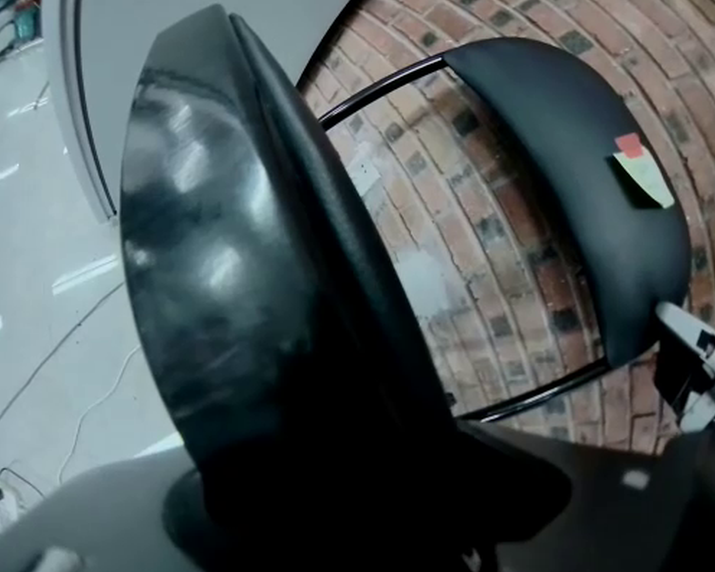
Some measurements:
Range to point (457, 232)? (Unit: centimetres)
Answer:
Approximately 36.4 cm
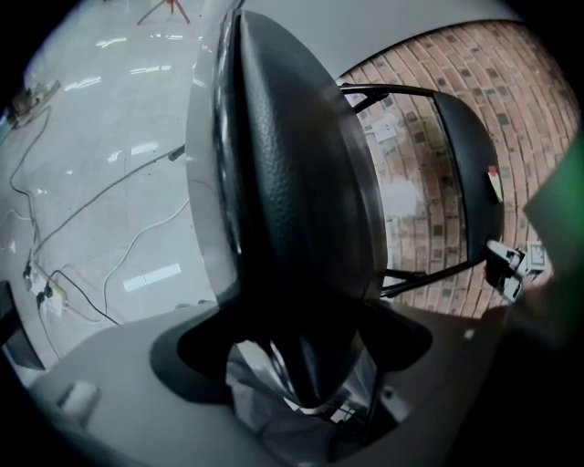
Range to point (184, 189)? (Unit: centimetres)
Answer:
Approximately 36.1 cm
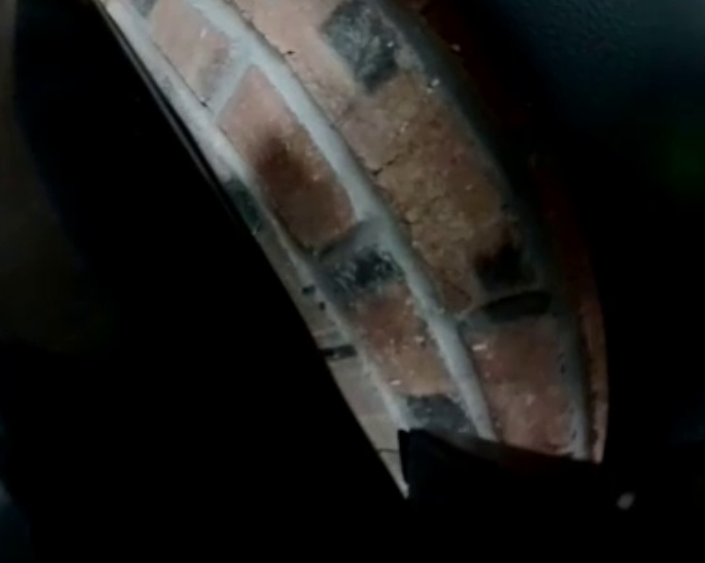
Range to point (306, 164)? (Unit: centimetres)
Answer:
Approximately 13.8 cm
